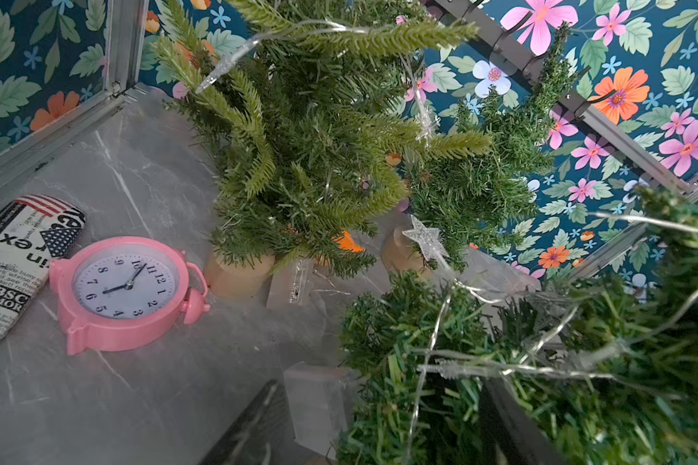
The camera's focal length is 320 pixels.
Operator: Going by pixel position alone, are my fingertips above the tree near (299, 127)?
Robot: no
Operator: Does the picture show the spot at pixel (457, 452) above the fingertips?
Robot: no
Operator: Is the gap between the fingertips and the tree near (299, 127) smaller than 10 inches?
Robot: yes
